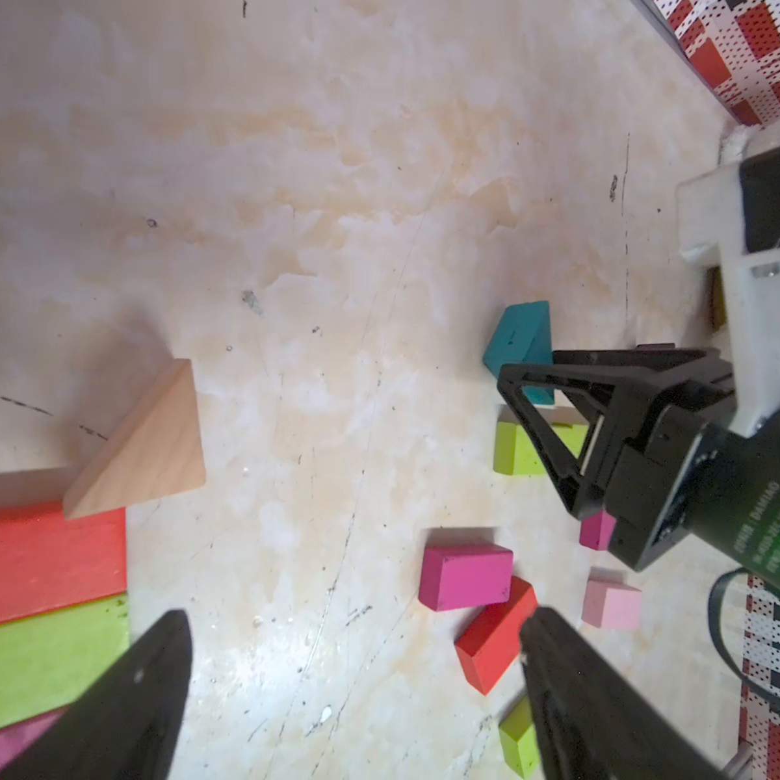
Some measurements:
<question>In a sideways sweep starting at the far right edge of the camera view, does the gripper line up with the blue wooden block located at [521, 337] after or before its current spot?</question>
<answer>before</answer>
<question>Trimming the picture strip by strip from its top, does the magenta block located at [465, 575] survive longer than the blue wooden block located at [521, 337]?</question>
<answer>yes</answer>
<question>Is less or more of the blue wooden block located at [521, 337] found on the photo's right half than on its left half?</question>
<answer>more</answer>
